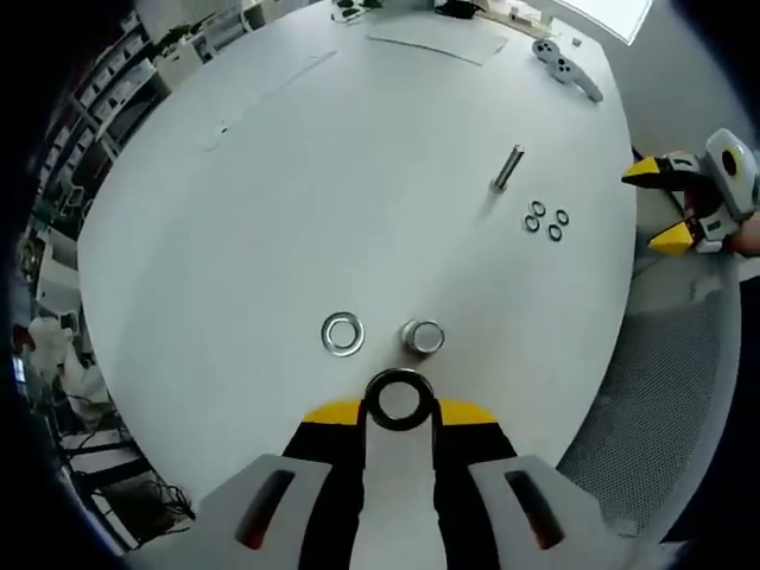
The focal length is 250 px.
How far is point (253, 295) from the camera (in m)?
0.212
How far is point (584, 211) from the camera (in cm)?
22.4
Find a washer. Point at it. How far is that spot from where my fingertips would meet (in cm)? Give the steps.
Where the fingertips would meet: pixel (389, 385), depth ~ 12.4 cm
Washer: pixel (341, 317), depth ~ 20.7 cm
Ahead = object depth - fingertip depth = 20.7 - 12.4 = 8.3 cm
Right of the fingertips ~ -4.2 cm
Down from the fingertips ~ -2.6 cm
Distance = sqrt(ahead**2 + right**2 + down**2) = sqrt(8.3**2 + (-4.2)**2 + (-2.6)**2) = 9.7 cm
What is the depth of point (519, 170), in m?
0.235
